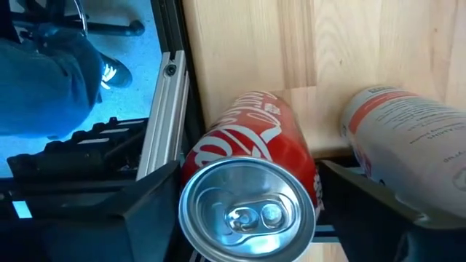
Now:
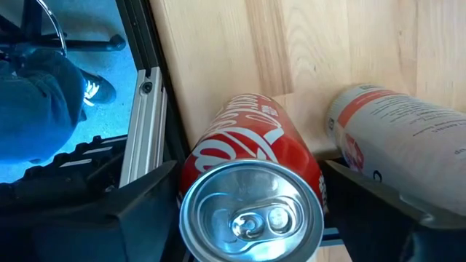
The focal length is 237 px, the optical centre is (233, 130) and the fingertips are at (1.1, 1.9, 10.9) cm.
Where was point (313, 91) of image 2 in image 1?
[336, 85]
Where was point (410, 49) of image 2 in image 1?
[444, 49]
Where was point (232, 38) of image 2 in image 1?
[259, 25]
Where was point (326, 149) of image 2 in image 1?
[339, 147]
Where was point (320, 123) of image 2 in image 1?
[336, 120]
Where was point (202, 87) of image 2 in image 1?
[224, 74]
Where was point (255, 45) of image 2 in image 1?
[282, 33]
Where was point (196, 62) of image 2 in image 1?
[220, 48]
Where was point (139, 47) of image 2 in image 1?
[165, 29]
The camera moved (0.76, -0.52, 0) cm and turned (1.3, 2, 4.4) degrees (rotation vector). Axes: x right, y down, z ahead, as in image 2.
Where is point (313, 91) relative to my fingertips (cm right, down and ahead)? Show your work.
Match in image 1: (336, 85)
Lens distortion: small
Without the rotation = (336, 85) rotated by (-1.3, -2, -4.4) degrees = (322, 84)
Disparity in x = 322 − 313 = 9 px, too small to triangulate
Estimated depth ≈ 17.4 cm
Right of the camera = (x − centre x) × depth / focal length = (313 − 233) × 17.4 / 237 = 5.9 cm
Down from the camera = (y − centre y) × depth / focal length = (91 − 130) × 17.4 / 237 = -2.9 cm
From the fingertips = (right, down, depth) − fingertips = (5.9, -2.9, 17.4) − (1.1, 1.9, 10.9) = (4.8, -4.8, 6.5) cm
Would closing now pinch that exact spot? no
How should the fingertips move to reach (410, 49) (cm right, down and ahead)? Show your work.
Match in image 1: (444, 49)
Lens distortion: small
Without the rotation = (444, 49) rotated by (-1.3, -2, -4.4) degrees = (422, 42)
Disparity in x = 422 − 410 = 12 px
Pixels from centre = 422 − 233 = 189 px
Depth = (focal length × move right − pixels from centre × move ahead) / disparity = (237 × 0.76 − 189 × 0) / 12 = (180.12 − 0) / 12 = 180.12 / 12 = 15.0 cm
Right of the camera ≈ 11.4 cm
Down from the camera ≈ -5.2 cm
From the fingertips = (right, down, depth) − fingertips = (11.4, -5.2, 15.0) − (1.1, 1.9, 10.9) = (10.3, -7.1, 4.1) cm
Would closing now pinch that exact spot? no
